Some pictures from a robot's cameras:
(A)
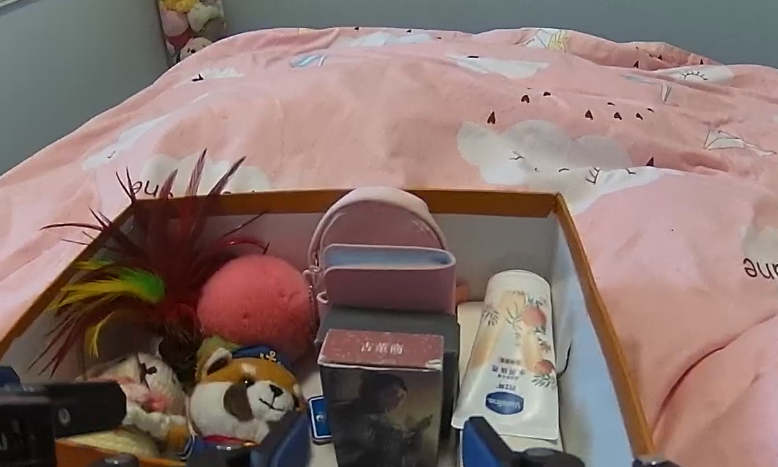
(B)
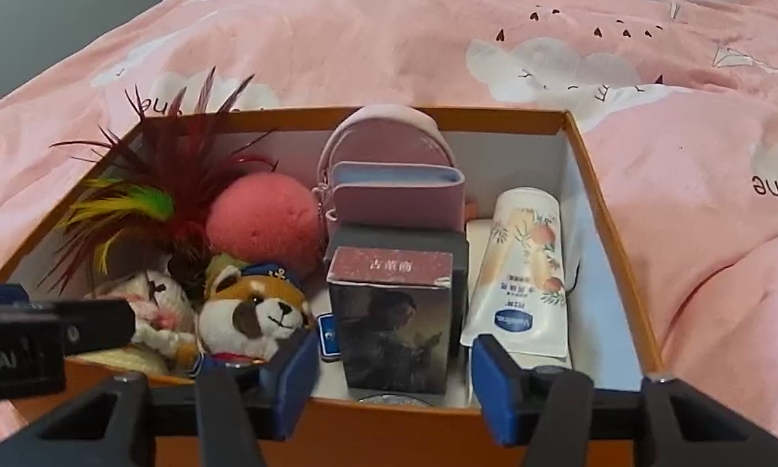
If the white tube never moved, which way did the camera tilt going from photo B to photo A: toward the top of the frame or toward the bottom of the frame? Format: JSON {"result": "toward the top of the frame"}
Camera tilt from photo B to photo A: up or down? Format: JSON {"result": "up"}
